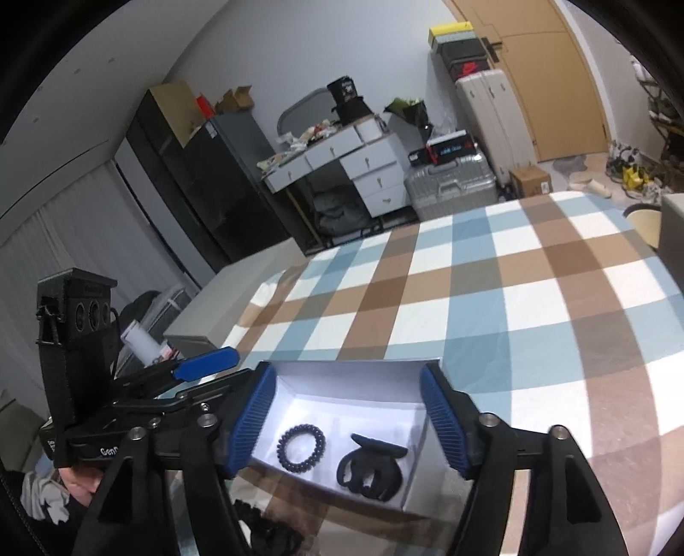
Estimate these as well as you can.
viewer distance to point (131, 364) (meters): 1.137
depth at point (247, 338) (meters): 0.461
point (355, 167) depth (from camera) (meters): 1.526
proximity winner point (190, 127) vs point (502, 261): point (502, 261)
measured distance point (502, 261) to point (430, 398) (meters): 0.255
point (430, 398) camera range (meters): 0.100
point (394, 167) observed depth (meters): 1.464
